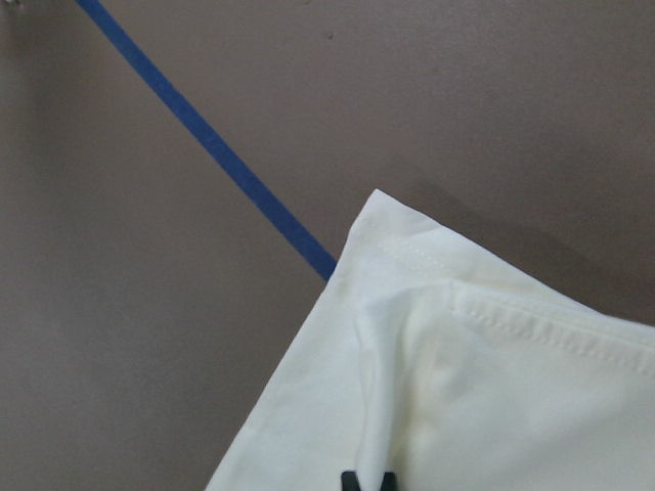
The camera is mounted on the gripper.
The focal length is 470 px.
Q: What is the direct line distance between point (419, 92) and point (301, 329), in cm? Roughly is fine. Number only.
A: 11
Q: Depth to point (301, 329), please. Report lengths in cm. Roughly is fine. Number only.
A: 21
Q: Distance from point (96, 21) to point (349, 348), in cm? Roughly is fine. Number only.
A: 23
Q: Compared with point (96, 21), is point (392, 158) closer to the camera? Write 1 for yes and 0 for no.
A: 1
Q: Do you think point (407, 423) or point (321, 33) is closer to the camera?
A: point (407, 423)
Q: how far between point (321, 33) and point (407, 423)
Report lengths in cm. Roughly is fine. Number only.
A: 17
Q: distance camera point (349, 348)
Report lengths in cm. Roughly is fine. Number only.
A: 20
